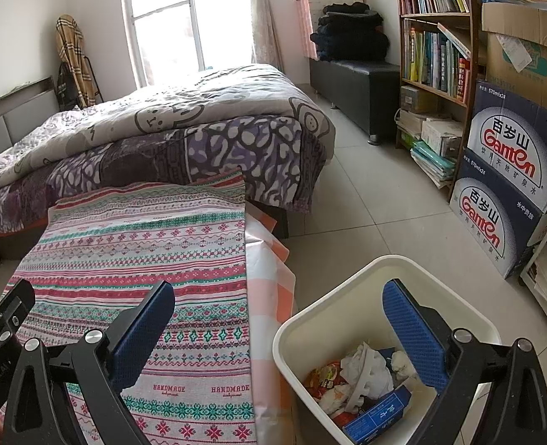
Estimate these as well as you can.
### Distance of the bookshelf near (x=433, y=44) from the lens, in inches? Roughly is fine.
Looks like 27 inches.

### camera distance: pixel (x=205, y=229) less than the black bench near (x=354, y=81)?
yep

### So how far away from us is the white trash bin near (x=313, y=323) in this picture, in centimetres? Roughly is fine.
Somewhere near 30 centimetres.

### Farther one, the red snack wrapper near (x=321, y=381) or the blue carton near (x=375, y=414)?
The red snack wrapper.

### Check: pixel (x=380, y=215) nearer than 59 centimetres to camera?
nope

